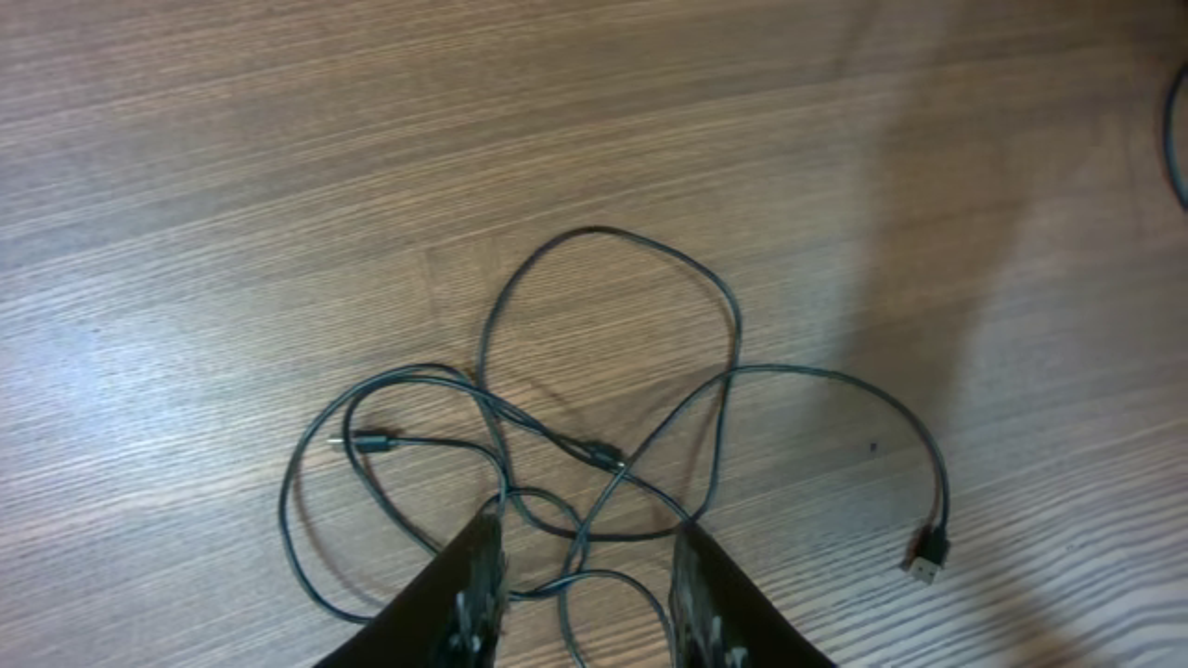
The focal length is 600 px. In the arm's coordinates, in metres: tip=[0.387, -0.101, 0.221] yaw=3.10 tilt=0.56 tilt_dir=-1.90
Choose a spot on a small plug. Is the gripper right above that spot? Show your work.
Small plug: at (930, 557)
Where the gripper would land: (516, 431)
Gap right in the picture ≈ 0.249 m
Gap up in the picture ≈ -0.077 m
Picture right, in the arm's axes = (cos(yaw), sin(yaw)) = (cos(3.10), sin(3.10)) = (-0.999, 0.042)
Picture up, in the arm's axes = (-sin(yaw), cos(yaw)) = (-0.042, -0.999)
Move = gap right · picture right + gap up · picture up = 0.249 · (-0.999, 0.042) + (-0.077) · (-0.042, -0.999) = (-0.246, 0.087) m
New position = tip + move = (0.387, -0.101) + (-0.246, 0.087) = (0.141, -0.014) m
Length of the move = √((-0.246)² + 0.087²) = 0.261 m
Lined up (within 0.02 m)? 0.261 ≥ 0.02, so no
